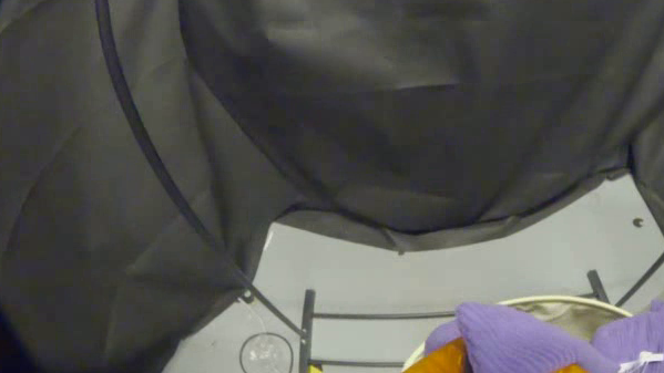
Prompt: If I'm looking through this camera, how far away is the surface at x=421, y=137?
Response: 895 mm

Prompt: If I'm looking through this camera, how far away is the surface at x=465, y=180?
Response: 953 mm

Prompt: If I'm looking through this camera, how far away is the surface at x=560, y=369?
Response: 90 mm

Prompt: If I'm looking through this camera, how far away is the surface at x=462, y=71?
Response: 754 mm

